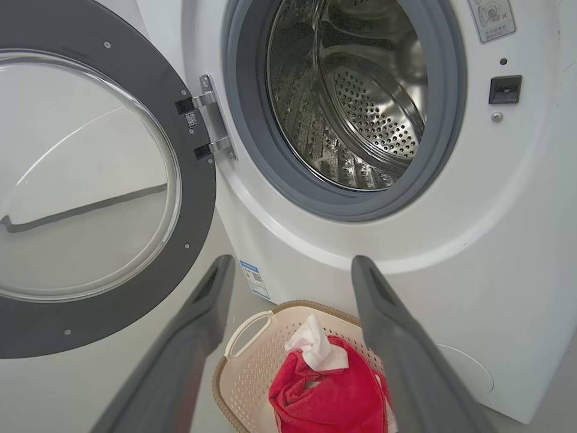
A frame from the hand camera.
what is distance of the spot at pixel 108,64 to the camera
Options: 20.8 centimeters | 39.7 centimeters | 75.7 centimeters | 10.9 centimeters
39.7 centimeters
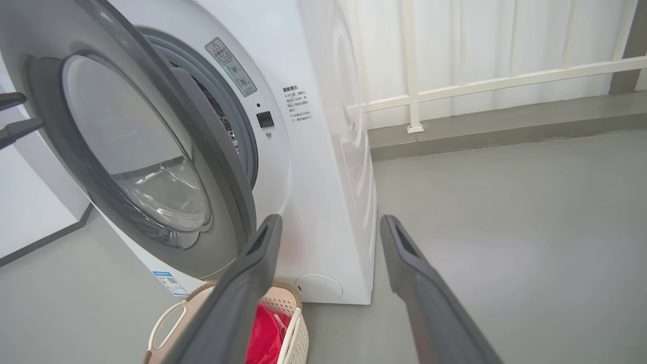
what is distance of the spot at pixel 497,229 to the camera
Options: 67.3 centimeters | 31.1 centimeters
67.3 centimeters
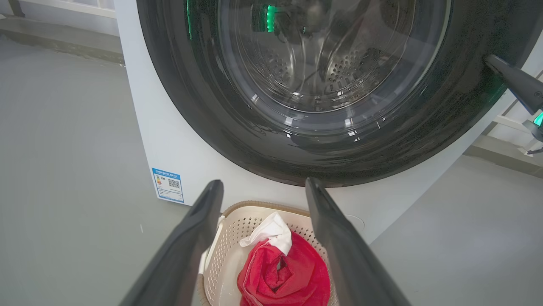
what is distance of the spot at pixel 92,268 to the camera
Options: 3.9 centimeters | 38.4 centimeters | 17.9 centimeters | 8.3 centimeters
38.4 centimeters
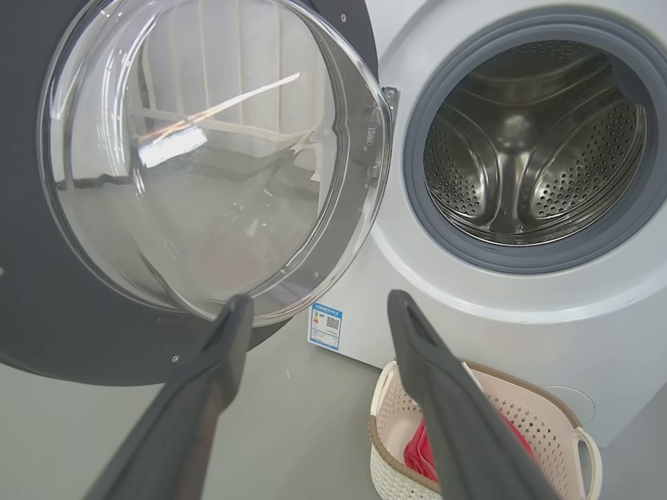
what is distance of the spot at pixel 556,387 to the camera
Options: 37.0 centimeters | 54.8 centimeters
54.8 centimeters
